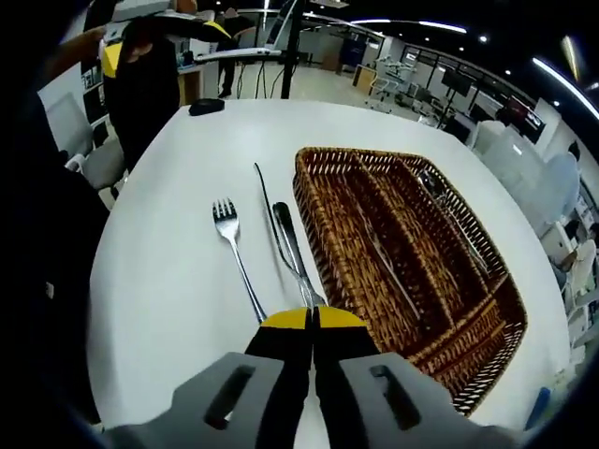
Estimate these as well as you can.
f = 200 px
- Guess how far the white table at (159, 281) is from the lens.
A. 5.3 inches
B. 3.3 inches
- A
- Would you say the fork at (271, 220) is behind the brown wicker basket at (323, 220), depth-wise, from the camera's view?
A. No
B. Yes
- B
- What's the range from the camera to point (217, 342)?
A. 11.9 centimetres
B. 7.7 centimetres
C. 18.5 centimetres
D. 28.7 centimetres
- A
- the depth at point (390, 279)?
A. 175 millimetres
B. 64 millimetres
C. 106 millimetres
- A
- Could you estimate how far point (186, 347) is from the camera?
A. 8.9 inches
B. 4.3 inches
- B
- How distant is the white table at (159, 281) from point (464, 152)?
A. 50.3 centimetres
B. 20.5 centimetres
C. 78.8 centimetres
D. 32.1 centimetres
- C
